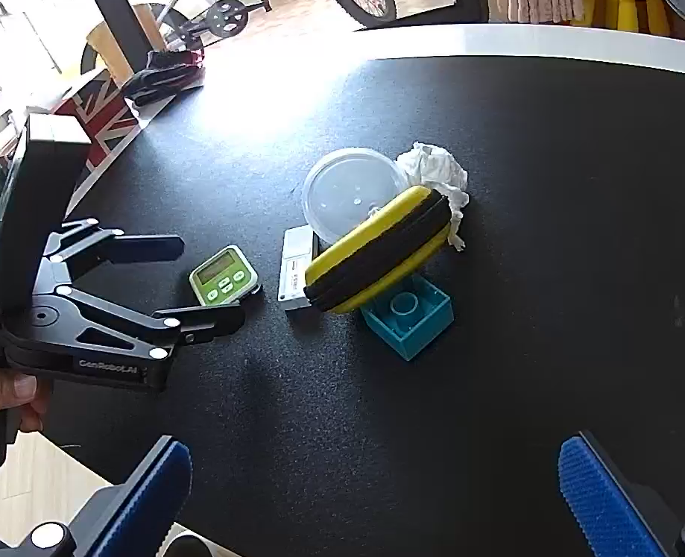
<question>What's the range from the camera to the teal brick at (408, 314)? Use m.</question>
<answer>0.208 meters</answer>
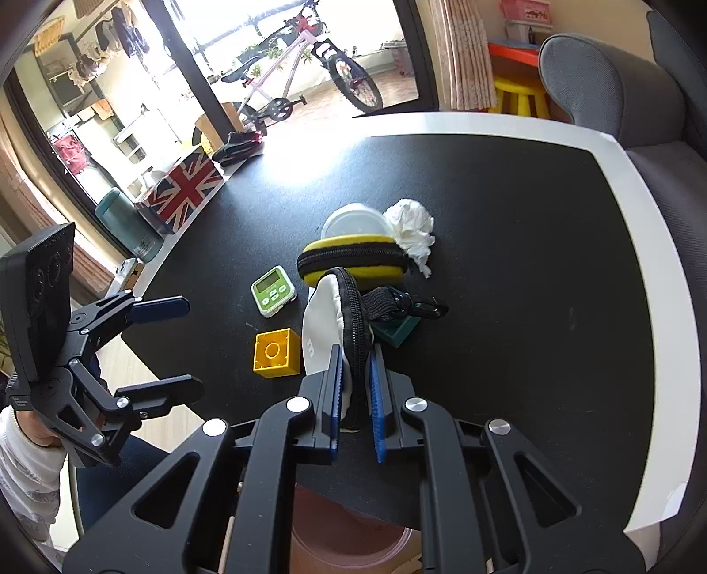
<question>What's the range from the camera to the crumpled white tissue at (408, 230)? Use m.</question>
<answer>0.212 meters</answer>
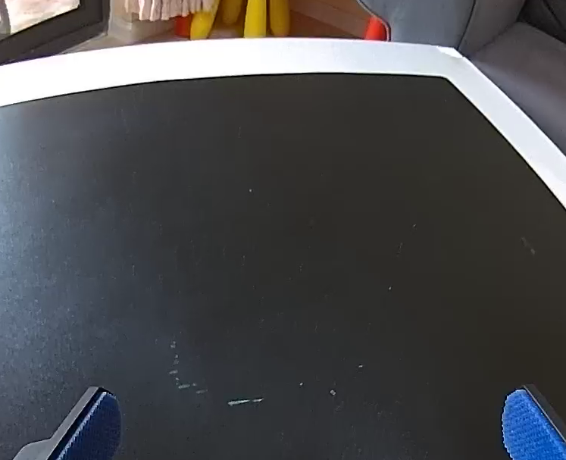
<question>What's the range from the camera to the black tabletop at (232, 237)? Use m.</question>
<answer>0.323 meters</answer>
